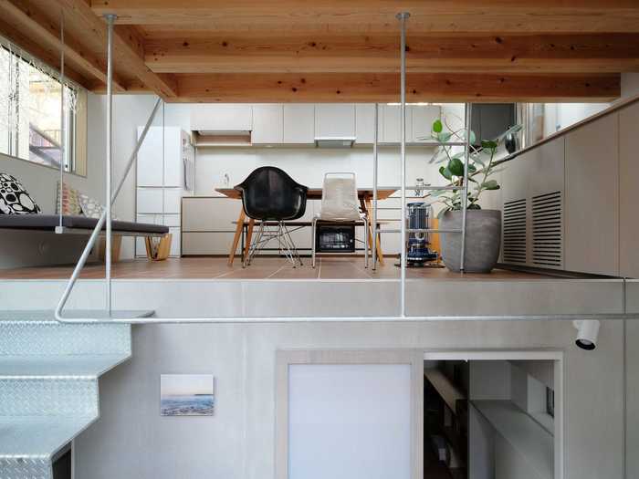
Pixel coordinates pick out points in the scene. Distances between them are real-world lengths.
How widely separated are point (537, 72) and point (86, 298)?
295 centimetres

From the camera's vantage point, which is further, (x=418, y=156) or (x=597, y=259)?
(x=418, y=156)

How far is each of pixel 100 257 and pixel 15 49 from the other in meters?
2.15

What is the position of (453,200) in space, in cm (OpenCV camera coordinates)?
(96, -28, 315)

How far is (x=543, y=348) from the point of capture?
233cm

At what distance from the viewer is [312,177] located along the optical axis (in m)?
7.15

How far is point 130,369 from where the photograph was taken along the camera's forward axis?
234 centimetres

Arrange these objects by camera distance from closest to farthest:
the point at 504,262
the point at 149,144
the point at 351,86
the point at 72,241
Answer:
the point at 351,86
the point at 504,262
the point at 72,241
the point at 149,144

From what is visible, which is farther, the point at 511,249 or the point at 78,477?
the point at 511,249

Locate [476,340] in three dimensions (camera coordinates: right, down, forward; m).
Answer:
(0.84, 0.54, 2.34)

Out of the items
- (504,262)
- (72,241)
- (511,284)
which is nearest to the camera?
(511,284)

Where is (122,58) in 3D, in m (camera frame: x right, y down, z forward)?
(-1.13, -1.04, 2.52)

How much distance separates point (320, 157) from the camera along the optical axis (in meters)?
7.18

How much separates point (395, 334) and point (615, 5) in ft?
5.75

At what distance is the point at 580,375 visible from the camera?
2.32 meters

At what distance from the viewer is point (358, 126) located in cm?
679

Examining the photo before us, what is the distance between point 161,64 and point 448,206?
6.95 ft

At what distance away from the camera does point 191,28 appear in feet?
7.10

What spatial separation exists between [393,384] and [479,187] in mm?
1581

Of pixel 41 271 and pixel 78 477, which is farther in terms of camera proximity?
pixel 41 271

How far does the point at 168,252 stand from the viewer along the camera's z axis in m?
5.46

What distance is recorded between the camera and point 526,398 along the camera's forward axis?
389cm

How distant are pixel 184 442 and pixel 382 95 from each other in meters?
2.53
